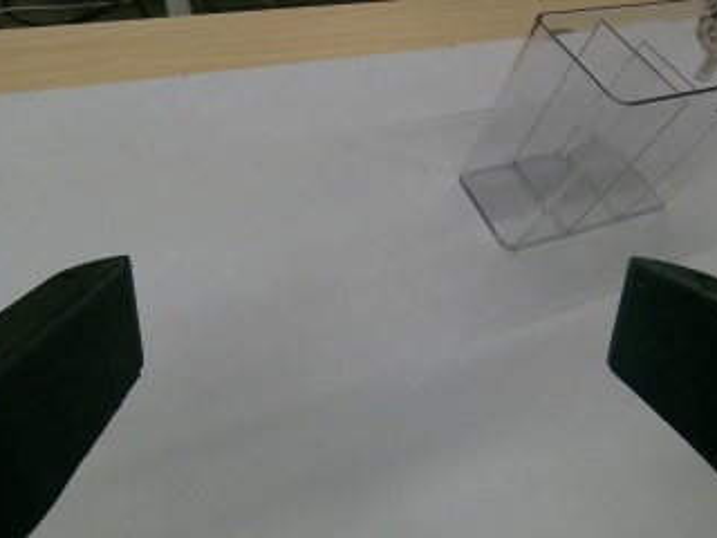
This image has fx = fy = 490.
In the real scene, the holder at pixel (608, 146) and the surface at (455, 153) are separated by 11.1 cm, point to point.
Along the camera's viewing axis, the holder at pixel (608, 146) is 20.9 cm out.
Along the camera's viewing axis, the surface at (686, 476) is 21.9 cm out.
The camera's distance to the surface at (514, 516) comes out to 19.6 cm.
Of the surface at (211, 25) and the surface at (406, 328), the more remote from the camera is the surface at (211, 25).
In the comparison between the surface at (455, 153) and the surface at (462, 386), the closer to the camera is the surface at (462, 386).
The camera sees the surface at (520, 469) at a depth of 20.7 cm.
